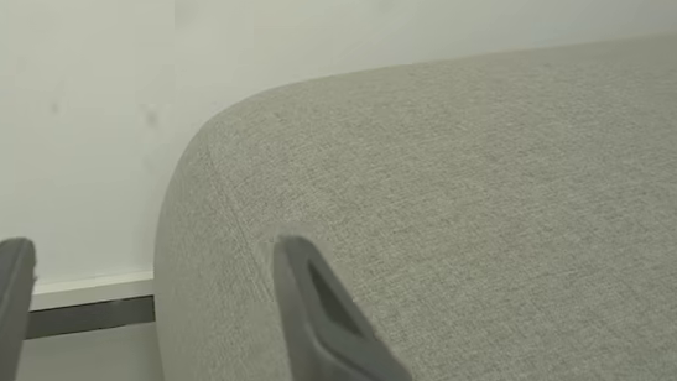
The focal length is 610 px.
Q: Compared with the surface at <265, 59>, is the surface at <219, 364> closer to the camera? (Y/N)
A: Y
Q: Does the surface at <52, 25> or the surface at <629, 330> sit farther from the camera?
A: the surface at <52, 25>
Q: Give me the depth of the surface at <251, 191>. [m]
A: 0.307m
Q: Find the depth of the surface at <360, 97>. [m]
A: 0.371m
